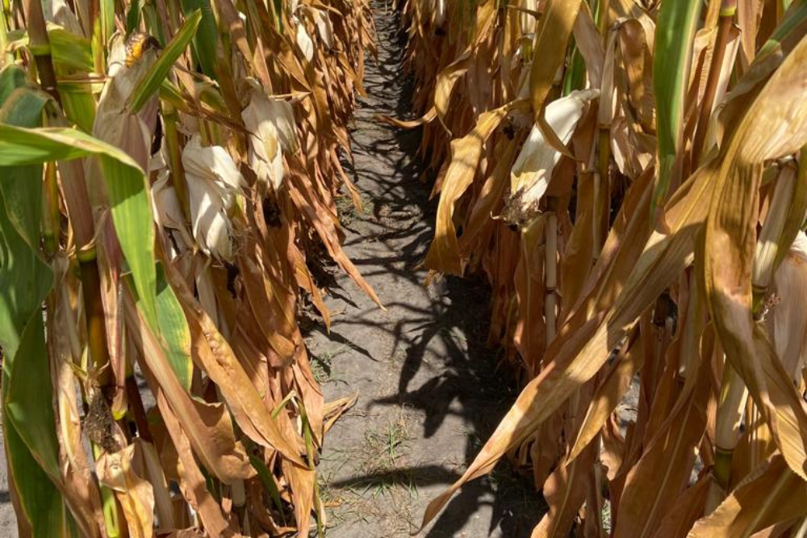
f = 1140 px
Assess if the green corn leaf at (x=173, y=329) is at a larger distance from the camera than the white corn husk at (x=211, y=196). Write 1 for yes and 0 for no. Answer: 0
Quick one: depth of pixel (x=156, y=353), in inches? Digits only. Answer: 69.7
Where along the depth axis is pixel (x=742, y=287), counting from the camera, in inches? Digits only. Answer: 57.9
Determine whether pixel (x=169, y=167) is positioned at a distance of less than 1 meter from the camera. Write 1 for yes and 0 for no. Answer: 0
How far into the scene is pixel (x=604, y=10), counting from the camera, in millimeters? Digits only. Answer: 2192
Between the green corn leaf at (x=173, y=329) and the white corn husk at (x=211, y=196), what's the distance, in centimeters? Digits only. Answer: 35.5
